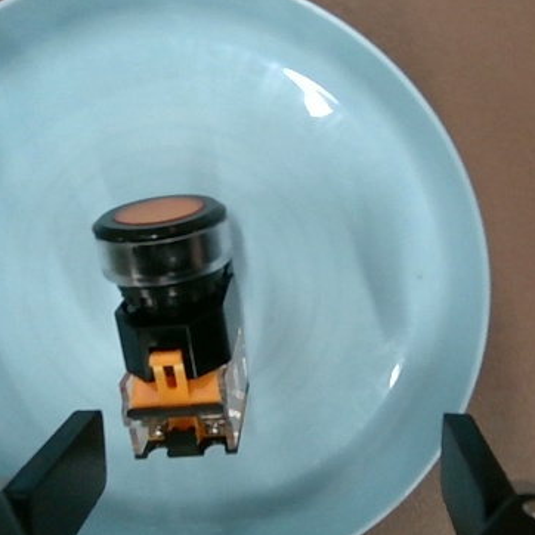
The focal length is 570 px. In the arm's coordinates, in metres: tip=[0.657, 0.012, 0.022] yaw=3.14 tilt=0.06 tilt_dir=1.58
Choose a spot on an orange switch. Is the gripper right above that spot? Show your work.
Orange switch: at (167, 309)
Going straight down, the gripper lands at: (276, 412)
Offset right in the picture ≈ -0.025 m
Offset up in the picture ≈ 0.044 m
Picture right, in the arm's axes = (cos(yaw), sin(yaw)) = (cos(3.14), sin(3.14)) = (-1.000, 0.002)
Picture up, in the arm's axes = (-sin(yaw), cos(yaw)) = (-0.002, -1.000)
Move = offset right × picture right + offset up × picture up = -0.025 × (-1.000, 0.002) + 0.044 × (-0.002, -1.000) = (0.025, -0.044) m
Goal = tip + move = (0.657, 0.012) + (0.025, -0.044) = (0.682, -0.032) m
Length of the move = √(0.025² + (-0.044)²) = 0.051 m
Lined up (within 0.02 m)? 0.051 ≥ 0.02, so no
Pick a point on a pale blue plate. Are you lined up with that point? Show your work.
Pale blue plate: at (9, 163)
Going straight down, the gripper lands at: (276, 412)
Offset right in the picture ≈ -0.079 m
Offset up in the picture ≈ 0.081 m
Picture right, in the arm's axes = (cos(yaw), sin(yaw)) = (cos(3.14), sin(3.14)) = (-1.000, 0.002)
Picture up, in the arm's axes = (-sin(yaw), cos(yaw)) = (-0.002, -1.000)
Move = offset right × picture right + offset up × picture up = -0.079 × (-1.000, 0.002) + 0.081 × (-0.002, -1.000) = (0.079, -0.081) m
Goal = tip + move = (0.657, 0.012) + (0.079, -0.081) = (0.736, -0.069) m
Length of the move = √(0.079² + (-0.081)²) = 0.113 m
Lined up (within 0.02 m)? 0.113 ≥ 0.02, so no
